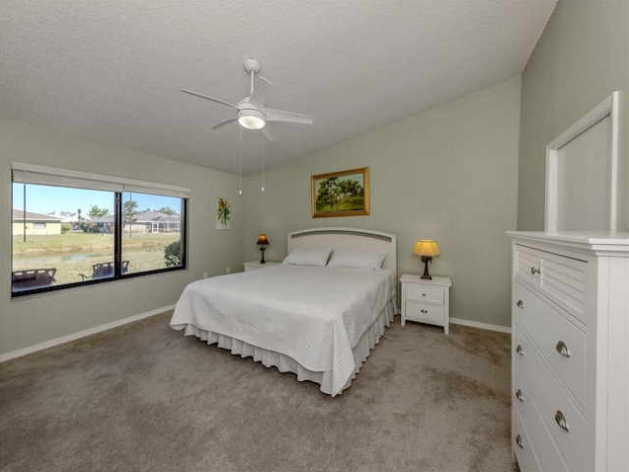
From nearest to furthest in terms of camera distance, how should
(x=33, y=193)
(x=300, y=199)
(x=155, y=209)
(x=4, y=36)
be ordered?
1. (x=4, y=36)
2. (x=33, y=193)
3. (x=155, y=209)
4. (x=300, y=199)

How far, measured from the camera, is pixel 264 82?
1.71m

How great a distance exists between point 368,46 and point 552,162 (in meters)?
1.88

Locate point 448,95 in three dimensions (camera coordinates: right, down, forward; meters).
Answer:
(1.71, -1.79, 3.14)

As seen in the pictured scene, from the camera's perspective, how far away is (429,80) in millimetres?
2757

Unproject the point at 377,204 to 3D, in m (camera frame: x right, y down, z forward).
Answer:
(0.98, -0.48, 3.83)

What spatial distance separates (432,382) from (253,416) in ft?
4.78

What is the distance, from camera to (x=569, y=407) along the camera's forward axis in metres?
0.80

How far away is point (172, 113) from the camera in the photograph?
2.69 meters

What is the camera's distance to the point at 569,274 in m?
0.81

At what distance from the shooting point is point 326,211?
4.29 metres

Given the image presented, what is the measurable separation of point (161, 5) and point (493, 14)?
8.17 ft

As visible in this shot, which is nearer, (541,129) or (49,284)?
(541,129)

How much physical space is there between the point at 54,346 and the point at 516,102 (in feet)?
19.5

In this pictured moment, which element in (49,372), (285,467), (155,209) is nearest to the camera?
(285,467)

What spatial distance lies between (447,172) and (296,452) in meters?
3.40

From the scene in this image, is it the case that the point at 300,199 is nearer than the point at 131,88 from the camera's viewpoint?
No

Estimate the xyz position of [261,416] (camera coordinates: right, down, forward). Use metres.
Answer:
(-0.37, 1.25, 1.70)

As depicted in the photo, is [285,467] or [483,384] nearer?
[285,467]

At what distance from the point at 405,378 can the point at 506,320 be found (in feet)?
6.07

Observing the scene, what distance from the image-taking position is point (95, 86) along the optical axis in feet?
7.09

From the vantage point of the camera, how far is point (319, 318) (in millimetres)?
1866

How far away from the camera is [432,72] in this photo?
8.62 feet
